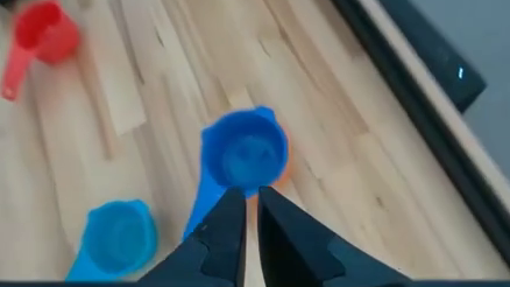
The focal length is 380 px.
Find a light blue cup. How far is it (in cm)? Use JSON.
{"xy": [119, 239], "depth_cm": 40.0}
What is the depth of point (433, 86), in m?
0.368
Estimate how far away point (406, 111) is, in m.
0.374
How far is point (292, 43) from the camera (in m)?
0.431
